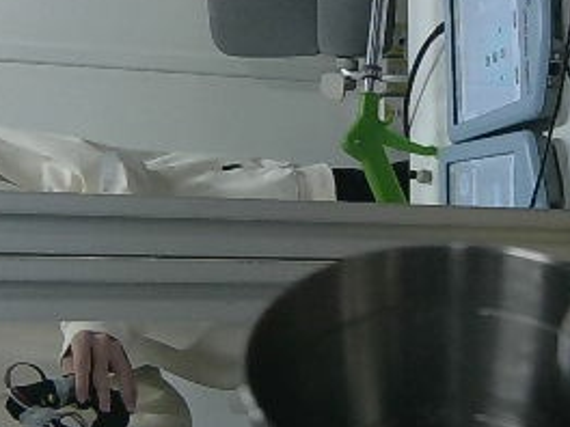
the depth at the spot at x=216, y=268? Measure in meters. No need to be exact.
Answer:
Roughly 0.51 meters.
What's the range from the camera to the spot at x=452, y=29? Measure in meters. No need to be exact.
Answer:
It's about 1.08 meters away.
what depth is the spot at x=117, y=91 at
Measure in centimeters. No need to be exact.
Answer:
Close to 251 centimeters.
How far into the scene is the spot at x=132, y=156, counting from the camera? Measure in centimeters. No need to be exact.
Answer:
The camera is 152 centimeters from the spot at x=132, y=156.
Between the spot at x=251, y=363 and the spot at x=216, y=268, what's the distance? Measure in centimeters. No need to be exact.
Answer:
Straight line: 32 centimeters.
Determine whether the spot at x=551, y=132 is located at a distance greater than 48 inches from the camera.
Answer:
No
